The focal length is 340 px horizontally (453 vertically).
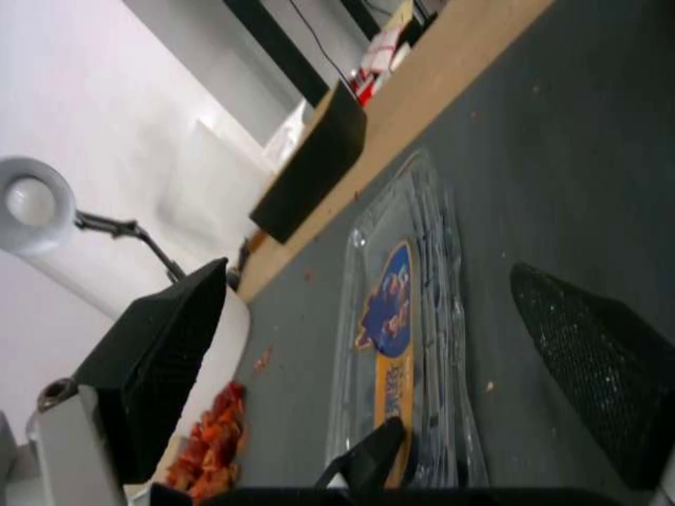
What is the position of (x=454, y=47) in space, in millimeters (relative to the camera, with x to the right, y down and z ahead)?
(151, -203, 445)

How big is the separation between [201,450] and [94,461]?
457 millimetres

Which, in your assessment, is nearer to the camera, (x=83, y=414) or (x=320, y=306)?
(x=83, y=414)

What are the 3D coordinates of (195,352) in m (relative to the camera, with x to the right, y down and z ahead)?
(-0.040, 0.021, 0.095)

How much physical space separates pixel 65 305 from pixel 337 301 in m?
1.163

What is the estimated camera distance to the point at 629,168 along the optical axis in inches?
7.31

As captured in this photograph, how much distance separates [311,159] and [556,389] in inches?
17.36

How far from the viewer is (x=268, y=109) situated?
79.6 centimetres

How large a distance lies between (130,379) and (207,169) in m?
0.748

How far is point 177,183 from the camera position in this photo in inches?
32.85

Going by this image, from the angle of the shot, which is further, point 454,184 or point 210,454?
point 210,454

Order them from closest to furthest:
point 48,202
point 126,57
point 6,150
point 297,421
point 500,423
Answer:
point 500,423 → point 297,421 → point 48,202 → point 126,57 → point 6,150

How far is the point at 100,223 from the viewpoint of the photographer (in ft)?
2.297

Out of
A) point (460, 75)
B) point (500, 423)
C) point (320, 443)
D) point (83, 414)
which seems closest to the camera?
point (83, 414)

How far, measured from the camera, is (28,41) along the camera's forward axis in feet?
2.274

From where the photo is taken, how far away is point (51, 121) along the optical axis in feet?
2.603

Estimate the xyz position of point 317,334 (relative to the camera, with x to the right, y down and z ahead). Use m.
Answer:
(-0.025, 0.068, 0.387)

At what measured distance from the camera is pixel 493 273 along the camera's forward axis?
227 mm

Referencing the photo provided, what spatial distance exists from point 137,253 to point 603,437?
1132 millimetres

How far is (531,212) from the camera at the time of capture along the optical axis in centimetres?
22.5

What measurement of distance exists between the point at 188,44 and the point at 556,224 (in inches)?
28.82

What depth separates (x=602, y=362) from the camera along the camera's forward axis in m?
0.079

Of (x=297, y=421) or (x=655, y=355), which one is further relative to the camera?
(x=297, y=421)
